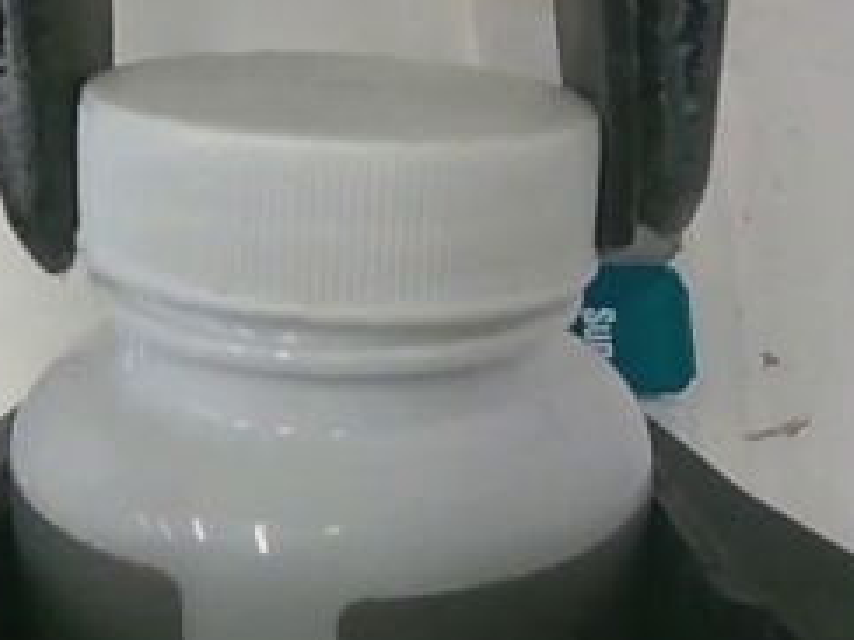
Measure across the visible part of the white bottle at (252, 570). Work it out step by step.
Physical span ≈ 4.4 cm
Endpoints: (26, 570), (631, 570)
Span in pixels = 631 - 26 = 605 px
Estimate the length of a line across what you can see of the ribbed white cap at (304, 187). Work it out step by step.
Physical span ≈ 3.5 cm
Endpoints: (82, 177), (593, 202)
Span in pixels = √((593 - 82)² + (202 - 177)²) = 512 px
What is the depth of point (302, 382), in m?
0.089
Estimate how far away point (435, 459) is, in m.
0.088
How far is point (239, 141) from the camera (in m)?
0.084
